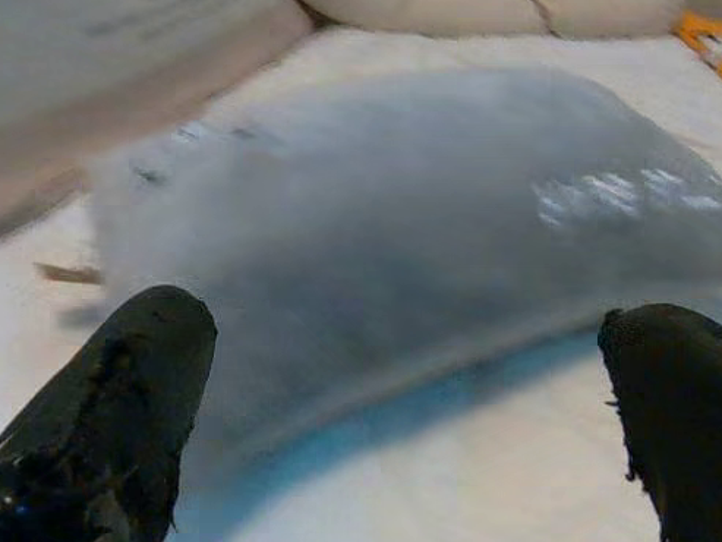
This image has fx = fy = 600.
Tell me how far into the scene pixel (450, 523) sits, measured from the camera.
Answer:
about 293 millimetres
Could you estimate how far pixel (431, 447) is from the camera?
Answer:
about 328 millimetres
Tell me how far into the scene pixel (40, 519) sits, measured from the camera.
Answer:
about 57 millimetres
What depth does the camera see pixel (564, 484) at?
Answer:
about 309 millimetres
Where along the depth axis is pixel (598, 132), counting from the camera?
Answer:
about 346 millimetres
